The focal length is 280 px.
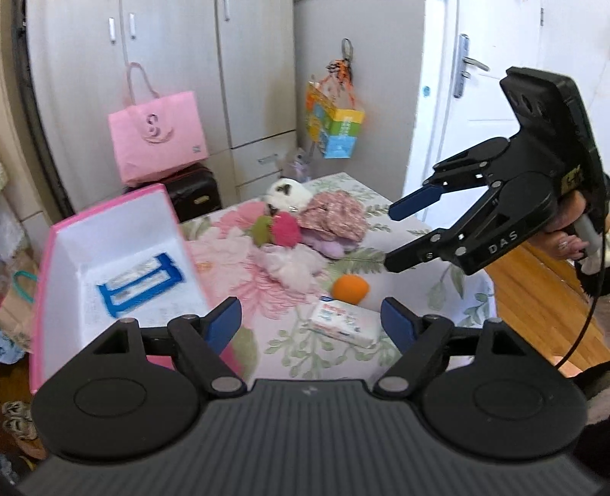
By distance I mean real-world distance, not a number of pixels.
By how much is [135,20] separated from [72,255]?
81.6cm

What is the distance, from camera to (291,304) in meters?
0.360

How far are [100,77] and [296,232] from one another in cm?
88.4

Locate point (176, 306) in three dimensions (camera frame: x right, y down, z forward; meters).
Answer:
(-0.175, 0.094, 0.344)

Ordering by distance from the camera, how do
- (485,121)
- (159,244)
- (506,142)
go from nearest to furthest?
(506,142), (159,244), (485,121)

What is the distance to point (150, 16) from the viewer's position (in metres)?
0.625

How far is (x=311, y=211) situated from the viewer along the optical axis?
421 millimetres

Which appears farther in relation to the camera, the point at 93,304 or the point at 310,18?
the point at 310,18

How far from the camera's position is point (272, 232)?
39.6 cm

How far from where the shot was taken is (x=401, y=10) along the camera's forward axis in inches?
23.14

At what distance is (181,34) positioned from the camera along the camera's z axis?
2.421ft

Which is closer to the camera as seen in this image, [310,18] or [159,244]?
[159,244]

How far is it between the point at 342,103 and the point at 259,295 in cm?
75.3

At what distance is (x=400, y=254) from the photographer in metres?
0.200

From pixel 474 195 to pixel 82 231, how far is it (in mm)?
1383

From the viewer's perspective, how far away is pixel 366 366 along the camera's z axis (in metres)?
0.291

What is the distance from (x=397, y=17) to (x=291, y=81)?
0.617 m

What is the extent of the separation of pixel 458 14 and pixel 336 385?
96.2cm

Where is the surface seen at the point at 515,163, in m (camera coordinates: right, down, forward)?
(0.152, -0.054, 0.164)

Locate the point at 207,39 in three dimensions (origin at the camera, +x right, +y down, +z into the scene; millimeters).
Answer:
(-365, -718, 810)

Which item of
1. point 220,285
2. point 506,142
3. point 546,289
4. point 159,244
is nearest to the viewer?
point 506,142

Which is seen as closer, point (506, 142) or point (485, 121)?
point (506, 142)

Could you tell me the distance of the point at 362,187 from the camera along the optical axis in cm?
60.2
